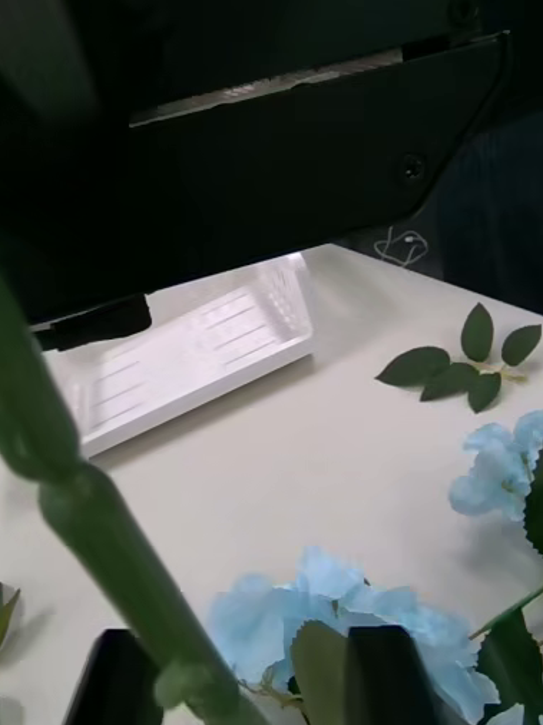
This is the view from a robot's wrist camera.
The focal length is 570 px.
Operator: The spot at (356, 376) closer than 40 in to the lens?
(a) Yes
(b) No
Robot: a
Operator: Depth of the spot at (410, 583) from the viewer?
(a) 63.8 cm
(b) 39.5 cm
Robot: b
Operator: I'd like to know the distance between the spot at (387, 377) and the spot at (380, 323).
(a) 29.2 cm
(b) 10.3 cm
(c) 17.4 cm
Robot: b
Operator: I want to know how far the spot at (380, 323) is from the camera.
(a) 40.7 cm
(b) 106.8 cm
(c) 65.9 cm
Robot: c
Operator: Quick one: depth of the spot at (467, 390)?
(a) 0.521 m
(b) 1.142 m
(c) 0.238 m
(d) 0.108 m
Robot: a
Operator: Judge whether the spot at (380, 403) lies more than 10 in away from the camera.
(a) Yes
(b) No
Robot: a
